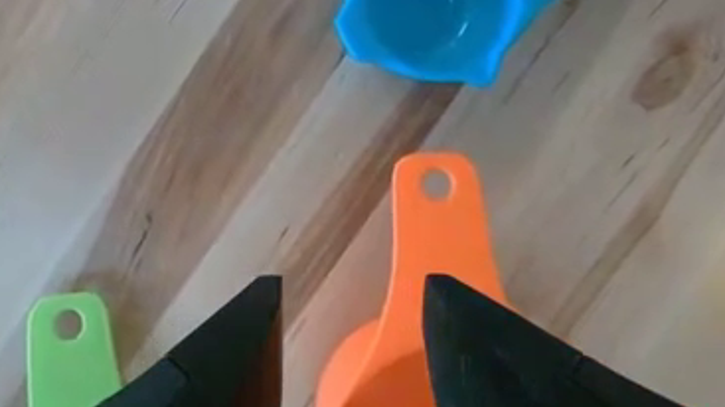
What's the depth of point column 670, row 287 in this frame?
0.279 m
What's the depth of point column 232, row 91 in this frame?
0.237 m
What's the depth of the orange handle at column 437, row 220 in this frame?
0.211 m
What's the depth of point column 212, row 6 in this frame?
0.231 m
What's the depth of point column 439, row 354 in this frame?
0.099 m
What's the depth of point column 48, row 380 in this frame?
0.216 m
